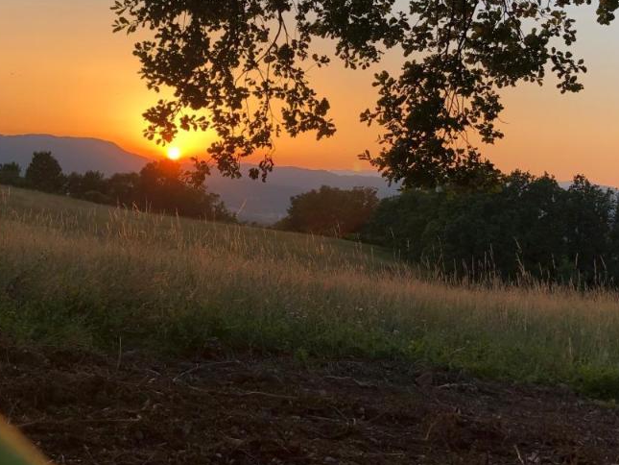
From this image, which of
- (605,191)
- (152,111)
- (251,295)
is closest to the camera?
(152,111)

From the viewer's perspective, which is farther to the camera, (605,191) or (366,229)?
(366,229)

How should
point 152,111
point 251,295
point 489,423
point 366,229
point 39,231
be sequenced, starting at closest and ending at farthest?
1. point 489,423
2. point 152,111
3. point 251,295
4. point 39,231
5. point 366,229

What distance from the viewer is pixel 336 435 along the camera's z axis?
4.08 meters

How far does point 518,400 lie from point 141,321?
3.00 meters

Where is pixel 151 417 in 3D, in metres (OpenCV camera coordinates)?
(-0.82, 0.95, 3.94)

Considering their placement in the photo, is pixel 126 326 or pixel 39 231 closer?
pixel 126 326

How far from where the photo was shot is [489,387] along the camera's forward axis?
603cm

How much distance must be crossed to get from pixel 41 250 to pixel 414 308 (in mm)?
4136

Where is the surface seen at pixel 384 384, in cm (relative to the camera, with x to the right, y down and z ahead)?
(54, 110, 561)

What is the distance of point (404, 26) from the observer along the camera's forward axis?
5.51 m

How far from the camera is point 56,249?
25.6 feet

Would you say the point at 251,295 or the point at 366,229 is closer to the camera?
the point at 251,295

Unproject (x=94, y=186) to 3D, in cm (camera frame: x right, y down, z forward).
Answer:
(-1562, -333, 5401)

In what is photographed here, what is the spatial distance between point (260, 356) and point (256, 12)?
107 inches

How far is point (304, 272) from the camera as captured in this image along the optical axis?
9.35m

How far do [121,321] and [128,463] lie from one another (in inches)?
116

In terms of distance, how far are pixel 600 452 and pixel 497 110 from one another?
228 cm

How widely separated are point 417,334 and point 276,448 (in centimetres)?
429

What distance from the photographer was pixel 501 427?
4509 mm

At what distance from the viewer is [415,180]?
5.25 m

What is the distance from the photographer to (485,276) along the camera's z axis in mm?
12233

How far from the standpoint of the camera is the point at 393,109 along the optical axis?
17.3 feet
